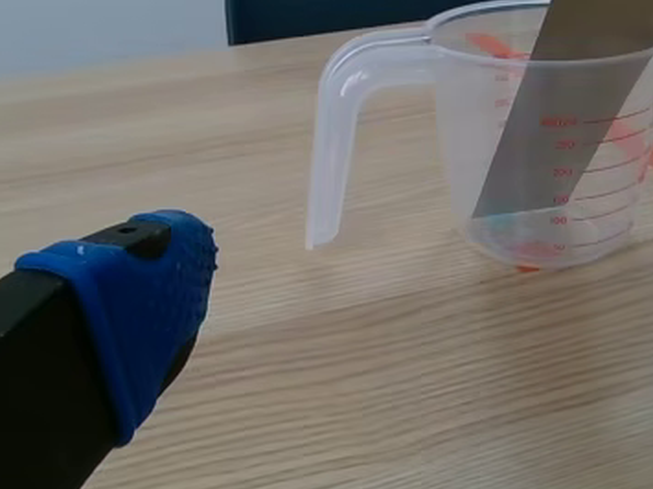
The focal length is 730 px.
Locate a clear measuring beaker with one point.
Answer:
[541, 133]

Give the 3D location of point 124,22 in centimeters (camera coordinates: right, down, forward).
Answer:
(-39.9, -44.4, 151.9)

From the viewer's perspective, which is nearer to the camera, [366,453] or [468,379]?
[366,453]

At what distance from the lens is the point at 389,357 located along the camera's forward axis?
24.3cm

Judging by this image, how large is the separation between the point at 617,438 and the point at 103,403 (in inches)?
6.06

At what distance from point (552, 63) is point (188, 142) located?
262 mm

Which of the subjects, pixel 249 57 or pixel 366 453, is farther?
pixel 249 57

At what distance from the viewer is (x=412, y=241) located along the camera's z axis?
30.6cm

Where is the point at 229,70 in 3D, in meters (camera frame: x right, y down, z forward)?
(-0.070, -0.128, 0.550)

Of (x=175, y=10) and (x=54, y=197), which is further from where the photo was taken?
(x=175, y=10)

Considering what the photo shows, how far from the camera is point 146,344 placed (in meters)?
0.103

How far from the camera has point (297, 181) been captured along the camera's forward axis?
1.214 ft

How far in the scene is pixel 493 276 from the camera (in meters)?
0.277

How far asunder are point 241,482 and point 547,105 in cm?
14.7

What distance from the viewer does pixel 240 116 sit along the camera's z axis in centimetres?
45.9

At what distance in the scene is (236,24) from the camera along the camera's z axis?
2.244ft

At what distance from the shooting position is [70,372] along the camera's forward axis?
90 mm

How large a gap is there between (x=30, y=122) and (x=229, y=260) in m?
0.246
